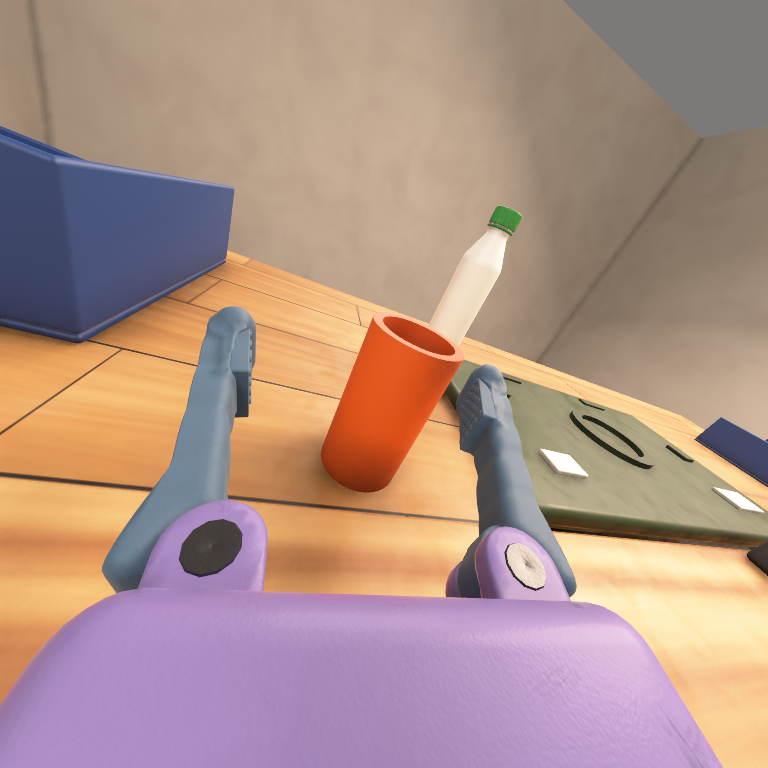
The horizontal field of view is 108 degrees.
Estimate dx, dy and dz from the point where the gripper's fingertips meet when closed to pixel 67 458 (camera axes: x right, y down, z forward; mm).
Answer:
(-152, 48, 5)

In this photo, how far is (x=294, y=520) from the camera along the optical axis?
136 mm

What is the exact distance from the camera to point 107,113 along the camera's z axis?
1733 mm

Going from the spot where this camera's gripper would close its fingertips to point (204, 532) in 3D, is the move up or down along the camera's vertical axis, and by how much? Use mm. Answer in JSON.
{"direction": "down", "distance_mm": 37}

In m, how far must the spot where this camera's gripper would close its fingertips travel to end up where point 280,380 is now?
0.158

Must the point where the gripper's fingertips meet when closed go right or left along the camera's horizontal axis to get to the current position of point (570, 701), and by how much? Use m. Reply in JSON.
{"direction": "right", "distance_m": 0.032}

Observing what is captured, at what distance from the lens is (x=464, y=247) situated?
2.491 meters

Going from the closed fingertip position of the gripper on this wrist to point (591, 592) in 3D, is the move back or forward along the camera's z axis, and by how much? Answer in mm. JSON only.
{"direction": "forward", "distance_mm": 35}

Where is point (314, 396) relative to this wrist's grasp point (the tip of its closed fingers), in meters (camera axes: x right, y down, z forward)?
(-0.058, 0.022, 0.129)

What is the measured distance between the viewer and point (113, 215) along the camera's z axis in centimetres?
20.2

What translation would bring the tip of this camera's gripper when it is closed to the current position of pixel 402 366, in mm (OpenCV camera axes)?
(18, 1, 12)

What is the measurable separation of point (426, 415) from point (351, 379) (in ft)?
0.169

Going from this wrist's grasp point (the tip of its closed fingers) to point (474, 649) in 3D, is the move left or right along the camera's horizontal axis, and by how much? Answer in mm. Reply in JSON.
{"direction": "right", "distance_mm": 20}

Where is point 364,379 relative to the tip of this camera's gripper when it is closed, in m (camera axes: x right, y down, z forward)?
(-0.004, 0.008, 0.026)

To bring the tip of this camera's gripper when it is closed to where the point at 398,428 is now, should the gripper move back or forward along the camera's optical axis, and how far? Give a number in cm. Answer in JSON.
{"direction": "forward", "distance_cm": 3.1}

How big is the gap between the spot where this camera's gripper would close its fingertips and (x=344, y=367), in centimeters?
20.6

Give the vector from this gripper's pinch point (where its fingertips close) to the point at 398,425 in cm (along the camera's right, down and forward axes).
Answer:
(1.6, 3.5, 3.0)

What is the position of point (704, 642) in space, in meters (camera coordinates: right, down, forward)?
(0.198, 0.159, 0.172)

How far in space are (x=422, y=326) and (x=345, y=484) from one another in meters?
0.120

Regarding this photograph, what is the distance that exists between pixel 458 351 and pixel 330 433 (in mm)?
102
